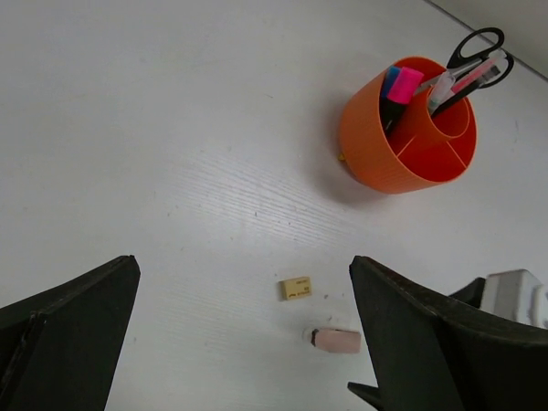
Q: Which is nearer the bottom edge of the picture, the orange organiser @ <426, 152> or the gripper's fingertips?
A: the gripper's fingertips
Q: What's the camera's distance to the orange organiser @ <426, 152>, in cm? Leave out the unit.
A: 42.0
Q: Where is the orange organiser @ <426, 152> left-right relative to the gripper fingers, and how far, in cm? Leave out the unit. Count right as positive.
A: 20.6
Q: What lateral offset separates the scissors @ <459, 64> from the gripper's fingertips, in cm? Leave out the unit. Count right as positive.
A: 24.1
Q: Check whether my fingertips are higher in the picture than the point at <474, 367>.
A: yes
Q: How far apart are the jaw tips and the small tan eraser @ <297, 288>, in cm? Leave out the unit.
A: 26.3
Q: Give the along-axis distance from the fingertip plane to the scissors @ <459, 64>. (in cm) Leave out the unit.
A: 32.0
